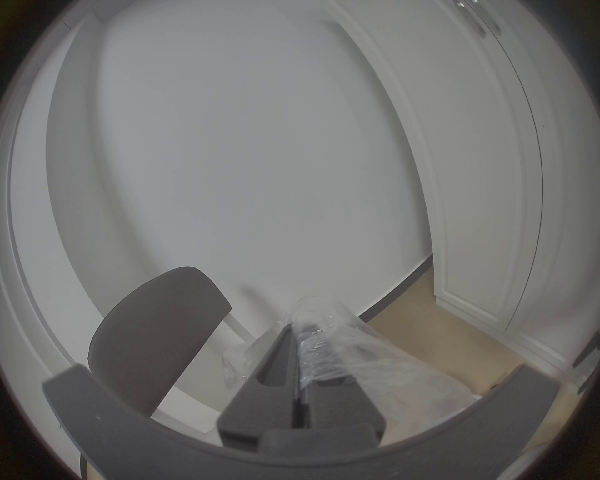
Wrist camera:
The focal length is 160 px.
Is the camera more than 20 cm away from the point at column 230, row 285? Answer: Yes
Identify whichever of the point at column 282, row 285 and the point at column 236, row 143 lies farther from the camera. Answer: The point at column 282, row 285
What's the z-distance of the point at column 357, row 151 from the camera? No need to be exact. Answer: 61 cm
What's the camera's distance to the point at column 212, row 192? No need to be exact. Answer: 51 cm
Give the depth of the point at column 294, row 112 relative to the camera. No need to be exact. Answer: 52 cm
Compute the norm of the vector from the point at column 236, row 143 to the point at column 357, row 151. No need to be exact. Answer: 49 cm
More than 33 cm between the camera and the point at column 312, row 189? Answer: Yes
